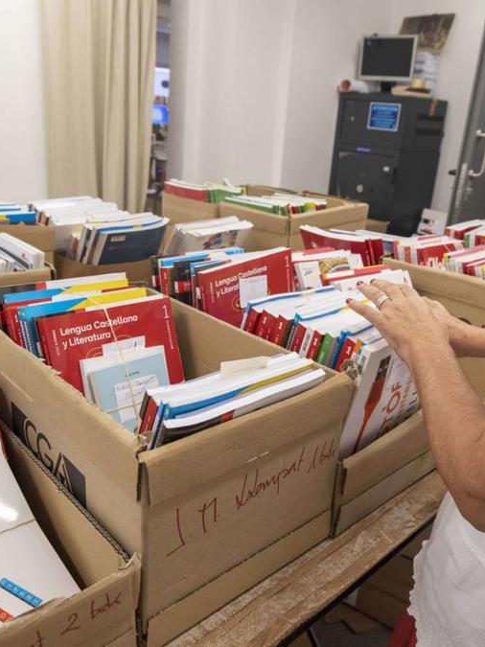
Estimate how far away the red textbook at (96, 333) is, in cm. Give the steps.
Edge pixels: (41, 357), (177, 335)
Real span ~ 26.3 cm
Span in the image = sqrt((177 - 41)**2 + (357 - 335)**2) = 138 px
Focal length ~ 550 px
Depth = focal length * real span / span in the image = 550 * 26.3 / 138 = 104.8 cm
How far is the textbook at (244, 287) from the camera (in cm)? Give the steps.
Edge pixels: (194, 305), (293, 264)
Real span ~ 25.2 cm
Span in the image = sqrt((293 - 194)**2 + (305 - 264)**2) = 107 px
Depth = focal length * real span / span in the image = 550 * 25.2 / 107 = 129.5 cm
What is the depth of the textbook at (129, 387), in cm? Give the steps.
Edge pixels: (82, 382), (169, 382)
Real span ~ 16.2 cm
Span in the image = 169 - 82 = 87 px
Depth = focal length * real span / span in the image = 550 * 16.2 / 87 = 102.4 cm
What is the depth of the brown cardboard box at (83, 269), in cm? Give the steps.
Edge pixels: (55, 267), (153, 271)
Real span ~ 31.2 cm
Span in the image = sqrt((153 - 55)**2 + (271 - 267)**2) = 98 px
Depth = focal length * real span / span in the image = 550 * 31.2 / 98 = 175.1 cm
